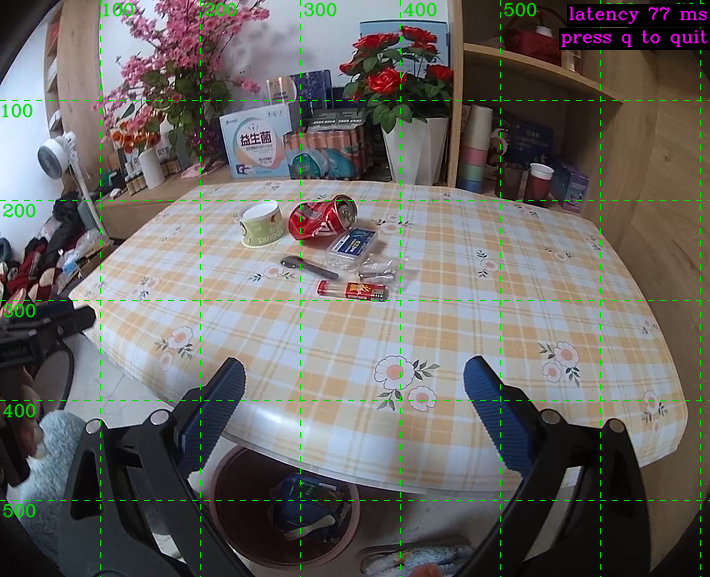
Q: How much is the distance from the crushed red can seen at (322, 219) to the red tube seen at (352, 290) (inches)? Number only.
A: 4.7
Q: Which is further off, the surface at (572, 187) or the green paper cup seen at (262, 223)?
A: surface at (572, 187)
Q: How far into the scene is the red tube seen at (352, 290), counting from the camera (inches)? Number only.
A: 13.3
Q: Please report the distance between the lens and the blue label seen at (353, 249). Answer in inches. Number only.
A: 14.7
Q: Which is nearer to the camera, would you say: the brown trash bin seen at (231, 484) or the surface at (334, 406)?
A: surface at (334, 406)
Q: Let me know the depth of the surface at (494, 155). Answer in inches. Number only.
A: 26.4
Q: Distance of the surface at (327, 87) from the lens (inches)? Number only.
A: 27.2
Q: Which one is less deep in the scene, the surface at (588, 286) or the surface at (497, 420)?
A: surface at (497, 420)
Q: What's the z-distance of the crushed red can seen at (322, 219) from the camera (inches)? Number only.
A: 15.1
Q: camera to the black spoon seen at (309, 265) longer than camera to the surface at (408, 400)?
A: yes
